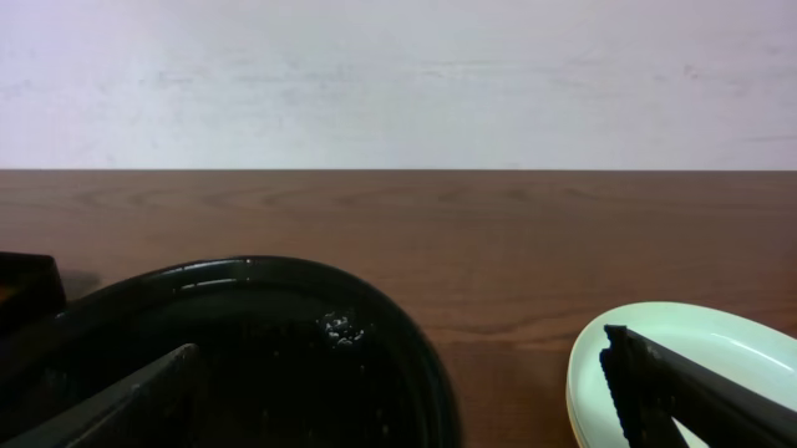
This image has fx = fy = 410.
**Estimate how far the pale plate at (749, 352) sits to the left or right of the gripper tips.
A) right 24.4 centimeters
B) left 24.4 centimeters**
A) right 24.4 centimeters

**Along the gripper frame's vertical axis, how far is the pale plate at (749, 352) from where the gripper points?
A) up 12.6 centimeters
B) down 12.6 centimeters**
B) down 12.6 centimeters

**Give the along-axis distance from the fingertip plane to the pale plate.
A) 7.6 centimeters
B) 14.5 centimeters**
B) 14.5 centimeters

